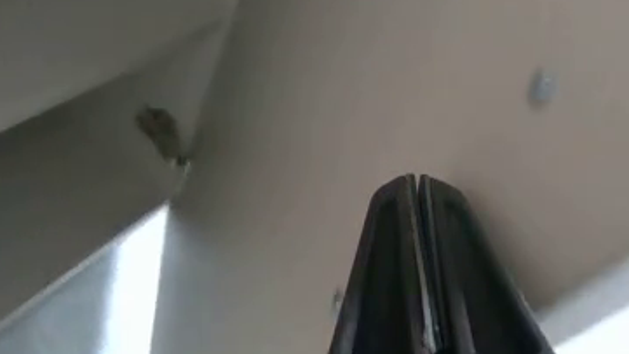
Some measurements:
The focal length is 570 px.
camera to point [49, 258] distance pls
(Unit: millimetres) 598 mm
So how far is point [107, 51] from point [114, 4]? (Unit: millimetres) 55 mm
What's the distance from my viewpoint to point [11, 7]? (Unit: millimetres) 420 mm
From the camera, how far is point [82, 204]? (Unit: millimetres) 647 mm
What's the depth to point [7, 232]? (Unit: millimetres) 594 mm
Now find how far point [7, 232] is from point [82, 204]. (Unit: millimetres) 79 mm
